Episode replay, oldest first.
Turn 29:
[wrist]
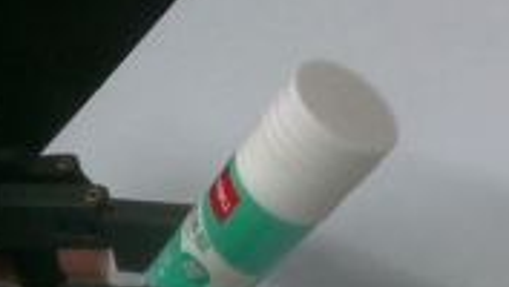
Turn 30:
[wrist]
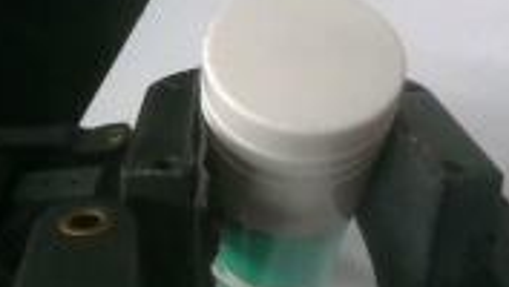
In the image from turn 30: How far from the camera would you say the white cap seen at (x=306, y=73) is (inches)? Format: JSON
{"value_in": 3.4}
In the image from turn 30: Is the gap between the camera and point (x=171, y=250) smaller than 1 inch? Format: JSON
{"value": false}
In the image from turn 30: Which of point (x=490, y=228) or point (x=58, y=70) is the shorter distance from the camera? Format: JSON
{"value": "point (x=490, y=228)"}
